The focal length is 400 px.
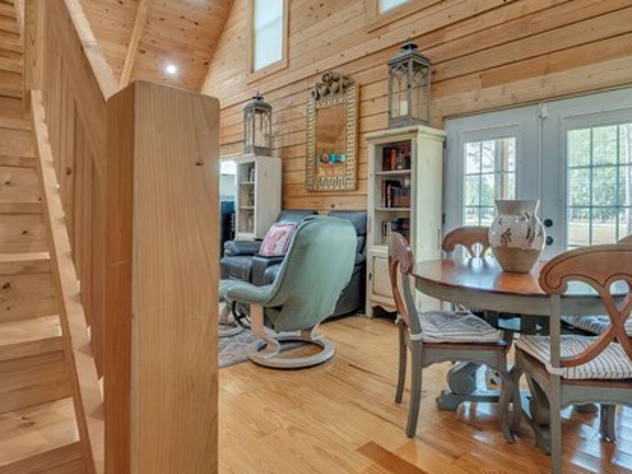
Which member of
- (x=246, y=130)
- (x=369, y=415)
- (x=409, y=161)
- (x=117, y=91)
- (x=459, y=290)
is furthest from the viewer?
(x=246, y=130)

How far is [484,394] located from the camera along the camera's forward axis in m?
2.18

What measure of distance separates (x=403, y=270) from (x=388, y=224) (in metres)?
2.15

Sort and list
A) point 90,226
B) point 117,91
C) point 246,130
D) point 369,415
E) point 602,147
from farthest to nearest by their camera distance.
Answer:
point 246,130 → point 602,147 → point 369,415 → point 90,226 → point 117,91

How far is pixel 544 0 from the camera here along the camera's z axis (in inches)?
112

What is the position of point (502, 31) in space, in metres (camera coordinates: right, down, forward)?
(1.52, -1.68, 3.10)

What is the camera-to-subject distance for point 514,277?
1.90 meters

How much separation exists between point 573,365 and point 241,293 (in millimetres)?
1922

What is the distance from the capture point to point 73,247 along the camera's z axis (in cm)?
130

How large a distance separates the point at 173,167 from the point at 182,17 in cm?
686

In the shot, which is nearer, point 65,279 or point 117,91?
point 117,91

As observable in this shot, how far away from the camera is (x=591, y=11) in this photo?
2625mm

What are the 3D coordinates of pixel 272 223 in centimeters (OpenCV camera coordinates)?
(-56, -19, 536)

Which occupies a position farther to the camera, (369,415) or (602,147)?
(602,147)

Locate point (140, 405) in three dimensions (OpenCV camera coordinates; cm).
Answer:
(-27, 26, 67)

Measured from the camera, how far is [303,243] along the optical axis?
248cm

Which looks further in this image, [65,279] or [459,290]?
[459,290]

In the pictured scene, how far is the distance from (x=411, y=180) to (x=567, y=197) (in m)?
1.20

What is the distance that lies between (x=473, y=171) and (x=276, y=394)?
2.41 m

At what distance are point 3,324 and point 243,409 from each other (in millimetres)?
1245

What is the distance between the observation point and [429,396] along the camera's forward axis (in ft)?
7.79

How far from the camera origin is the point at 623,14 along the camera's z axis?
2485 mm

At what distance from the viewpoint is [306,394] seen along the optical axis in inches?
94.1
